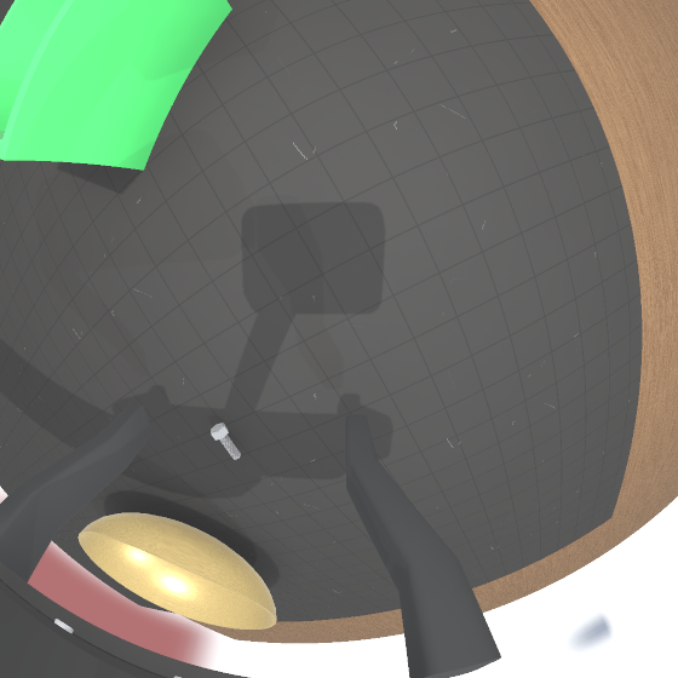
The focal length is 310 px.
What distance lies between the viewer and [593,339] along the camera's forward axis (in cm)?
14.1

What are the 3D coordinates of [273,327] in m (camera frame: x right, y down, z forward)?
(-0.031, -0.005, 0.143)

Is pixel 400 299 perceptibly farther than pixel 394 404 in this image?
No

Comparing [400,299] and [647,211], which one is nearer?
[400,299]

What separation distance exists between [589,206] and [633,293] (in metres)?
0.070

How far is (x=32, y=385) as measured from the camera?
0.167m

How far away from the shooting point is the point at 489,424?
16.3 centimetres

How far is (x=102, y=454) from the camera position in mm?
96

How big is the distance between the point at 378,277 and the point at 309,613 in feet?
1.436

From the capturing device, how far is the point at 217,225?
0.409 feet

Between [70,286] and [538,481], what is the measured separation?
0.354 m

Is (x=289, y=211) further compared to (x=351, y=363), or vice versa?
(x=351, y=363)

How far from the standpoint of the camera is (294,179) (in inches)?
4.61

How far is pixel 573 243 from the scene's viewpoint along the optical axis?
0.398 feet

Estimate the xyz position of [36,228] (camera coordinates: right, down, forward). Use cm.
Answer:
(-19.6, -7.2, 12.0)

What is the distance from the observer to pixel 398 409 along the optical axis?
15.9cm

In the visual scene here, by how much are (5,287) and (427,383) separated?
31.4cm
